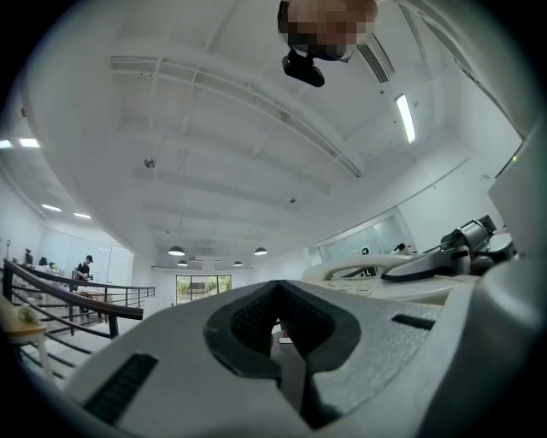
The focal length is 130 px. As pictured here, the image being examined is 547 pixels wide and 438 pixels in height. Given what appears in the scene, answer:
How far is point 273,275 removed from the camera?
642.5 cm

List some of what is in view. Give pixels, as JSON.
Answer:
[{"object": "telephone", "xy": [384, 275]}]

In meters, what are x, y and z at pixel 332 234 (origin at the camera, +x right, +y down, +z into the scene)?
(1.954, 0.574, 4.103)

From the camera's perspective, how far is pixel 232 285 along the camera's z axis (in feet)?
22.734

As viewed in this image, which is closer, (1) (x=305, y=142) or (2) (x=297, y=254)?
(1) (x=305, y=142)

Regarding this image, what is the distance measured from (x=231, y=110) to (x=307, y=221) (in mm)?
4224

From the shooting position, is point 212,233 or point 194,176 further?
point 212,233

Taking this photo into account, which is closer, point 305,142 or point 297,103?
point 297,103

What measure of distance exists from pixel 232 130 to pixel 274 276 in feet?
20.842

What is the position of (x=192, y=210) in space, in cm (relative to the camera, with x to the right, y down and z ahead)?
(-289.4, -24.4, 411.2)

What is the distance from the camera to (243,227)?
543.2cm

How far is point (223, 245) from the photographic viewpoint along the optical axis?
253.98 inches

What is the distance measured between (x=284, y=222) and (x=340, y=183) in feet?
9.552

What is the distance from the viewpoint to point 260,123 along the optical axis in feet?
6.847

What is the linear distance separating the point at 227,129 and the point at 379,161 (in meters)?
4.054

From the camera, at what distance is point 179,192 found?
3261mm

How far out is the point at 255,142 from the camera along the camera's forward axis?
8.040ft

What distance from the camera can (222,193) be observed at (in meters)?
3.586
